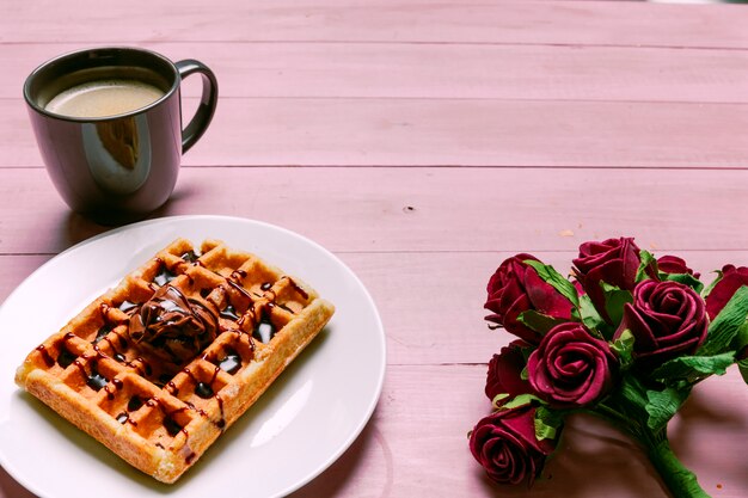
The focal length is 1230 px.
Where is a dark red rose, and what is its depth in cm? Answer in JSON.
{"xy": [571, 367], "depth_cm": 55.5}
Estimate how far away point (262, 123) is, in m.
0.795
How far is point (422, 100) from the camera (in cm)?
82.7
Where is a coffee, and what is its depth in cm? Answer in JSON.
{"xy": [104, 98], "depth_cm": 69.4}
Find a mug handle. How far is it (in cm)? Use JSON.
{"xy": [204, 102], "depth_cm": 73.3}
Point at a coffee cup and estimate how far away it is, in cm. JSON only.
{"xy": [115, 128], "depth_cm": 65.2}
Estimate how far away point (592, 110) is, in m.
0.826
